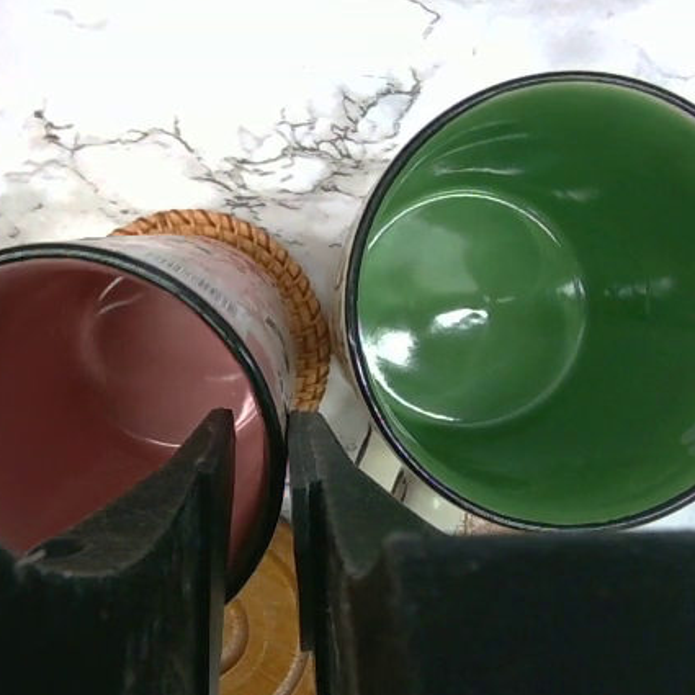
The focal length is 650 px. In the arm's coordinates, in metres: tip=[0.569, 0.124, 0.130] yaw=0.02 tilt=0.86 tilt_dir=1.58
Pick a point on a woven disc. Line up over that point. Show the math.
Woven disc: pixel (251, 241)
Going straight down, the gripper lands at: (263, 422)
Error right in the image ≈ -0.006 m
Error up in the image ≈ 0.055 m
Image right, in the arm's axes = (cos(yaw), sin(yaw)) = (cos(0.02), sin(0.02)) = (1.000, 0.020)
Image up, in the arm's axes = (-sin(yaw), cos(yaw)) = (-0.020, 1.000)
Move = error right · image right + error up · image up = -0.006 · (1.000, 0.020) + 0.055 · (-0.020, 1.000) = (-0.007, 0.055) m
Goal = tip + move = (0.569, 0.124) + (-0.007, 0.055) = (0.562, 0.179) m
Length of the move = √((-0.007)² + 0.055²) = 0.055 m
Lined up already (within 0.02 m)? 0.055 ≥ 0.02, so no
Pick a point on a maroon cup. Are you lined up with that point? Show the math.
Maroon cup: pixel (40, 380)
Going straight down, the gripper lands at: (263, 422)
Error right in the image ≈ -0.065 m
Error up in the image ≈ 0.006 m
Image right, in the arm's axes = (cos(yaw), sin(yaw)) = (cos(0.02), sin(0.02)) = (1.000, 0.020)
Image up, in the arm's axes = (-sin(yaw), cos(yaw)) = (-0.020, 1.000)
Move = error right · image right + error up · image up = -0.065 · (1.000, 0.020) + 0.006 · (-0.020, 1.000) = (-0.065, 0.005) m
Goal = tip + move = (0.569, 0.124) + (-0.065, 0.005) = (0.504, 0.129) m
Length of the move = √((-0.065)² + 0.005²) = 0.065 m
Lined up (within 0.02 m)? 0.065 ≥ 0.02, so no
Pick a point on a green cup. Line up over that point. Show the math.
Green cup: pixel (571, 295)
Going straight down, the gripper lands at: (263, 422)
Error right in the image ≈ 0.114 m
Error up in the image ≈ 0.033 m
Image right, in the arm's axes = (cos(yaw), sin(yaw)) = (cos(0.02), sin(0.02)) = (1.000, 0.020)
Image up, in the arm's axes = (-sin(yaw), cos(yaw)) = (-0.020, 1.000)
Move = error right · image right + error up · image up = 0.114 · (1.000, 0.020) + 0.033 · (-0.020, 1.000) = (0.113, 0.035) m
Goal = tip + move = (0.569, 0.124) + (0.113, 0.035) = (0.682, 0.159) m
Length of the move = √(0.113² + 0.035²) = 0.118 m
Lined up already (within 0.02 m)? 0.118 ≥ 0.02, so no
